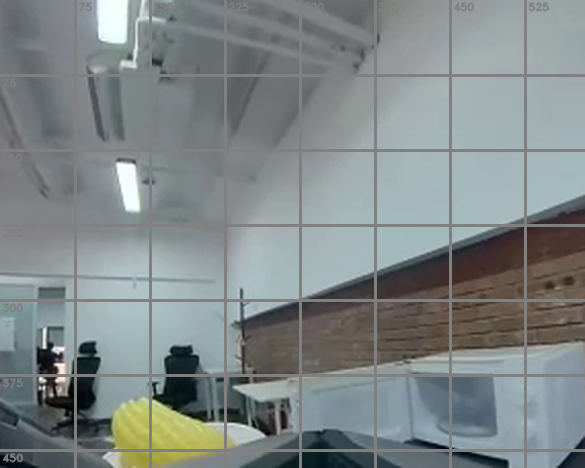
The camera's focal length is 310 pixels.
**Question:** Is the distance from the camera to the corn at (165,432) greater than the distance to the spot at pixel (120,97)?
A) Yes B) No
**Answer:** B) No

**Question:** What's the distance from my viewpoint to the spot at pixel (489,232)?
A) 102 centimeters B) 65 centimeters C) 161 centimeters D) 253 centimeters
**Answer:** A) 102 centimeters

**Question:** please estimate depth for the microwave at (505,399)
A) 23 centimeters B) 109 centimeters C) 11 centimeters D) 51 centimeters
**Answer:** D) 51 centimeters

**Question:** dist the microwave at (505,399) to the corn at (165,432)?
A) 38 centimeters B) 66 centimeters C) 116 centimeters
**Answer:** B) 66 centimeters

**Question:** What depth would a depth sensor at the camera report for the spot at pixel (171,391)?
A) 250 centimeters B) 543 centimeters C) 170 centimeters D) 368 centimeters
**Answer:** D) 368 centimeters

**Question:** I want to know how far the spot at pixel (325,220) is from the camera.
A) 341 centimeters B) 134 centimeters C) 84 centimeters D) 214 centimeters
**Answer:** D) 214 centimeters

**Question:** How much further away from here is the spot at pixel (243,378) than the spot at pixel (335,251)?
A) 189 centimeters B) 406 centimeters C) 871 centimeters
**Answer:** A) 189 centimeters

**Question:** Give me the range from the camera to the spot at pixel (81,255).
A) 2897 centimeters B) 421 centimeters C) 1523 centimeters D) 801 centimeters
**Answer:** B) 421 centimeters

